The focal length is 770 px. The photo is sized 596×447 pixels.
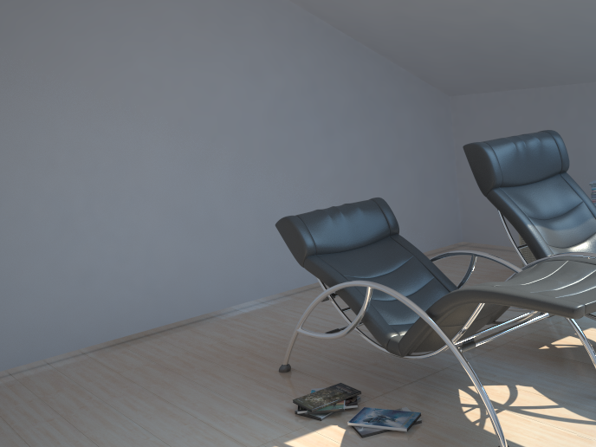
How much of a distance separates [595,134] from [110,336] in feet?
13.6

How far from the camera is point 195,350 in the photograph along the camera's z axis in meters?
5.33

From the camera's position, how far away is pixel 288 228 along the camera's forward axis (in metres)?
4.40

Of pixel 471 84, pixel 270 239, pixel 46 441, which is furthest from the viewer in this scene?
pixel 471 84

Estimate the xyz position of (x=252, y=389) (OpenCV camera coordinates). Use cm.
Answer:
(-26, 95, 445)

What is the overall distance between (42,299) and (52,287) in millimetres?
105

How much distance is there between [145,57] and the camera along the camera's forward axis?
18.7 feet

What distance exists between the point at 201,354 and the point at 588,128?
3624mm

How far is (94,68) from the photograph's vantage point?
5484mm

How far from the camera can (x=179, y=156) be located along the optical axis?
232 inches

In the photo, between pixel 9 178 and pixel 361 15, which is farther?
pixel 361 15

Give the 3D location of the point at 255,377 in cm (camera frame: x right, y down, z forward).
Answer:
(-25, 92, 465)

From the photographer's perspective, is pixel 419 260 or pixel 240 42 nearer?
pixel 419 260

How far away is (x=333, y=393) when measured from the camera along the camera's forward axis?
13.3 ft

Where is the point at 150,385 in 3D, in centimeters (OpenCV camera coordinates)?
(-89, 98, 473)

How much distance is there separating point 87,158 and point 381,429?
9.82ft

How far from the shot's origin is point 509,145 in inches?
177

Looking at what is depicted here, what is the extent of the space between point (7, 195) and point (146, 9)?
1668 mm

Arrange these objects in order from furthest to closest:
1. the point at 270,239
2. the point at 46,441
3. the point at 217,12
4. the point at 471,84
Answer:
1. the point at 471,84
2. the point at 270,239
3. the point at 217,12
4. the point at 46,441

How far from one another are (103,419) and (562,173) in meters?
3.08

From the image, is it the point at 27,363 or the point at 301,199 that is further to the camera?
the point at 301,199

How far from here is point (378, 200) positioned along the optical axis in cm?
475

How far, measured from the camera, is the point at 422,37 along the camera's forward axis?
20.6ft
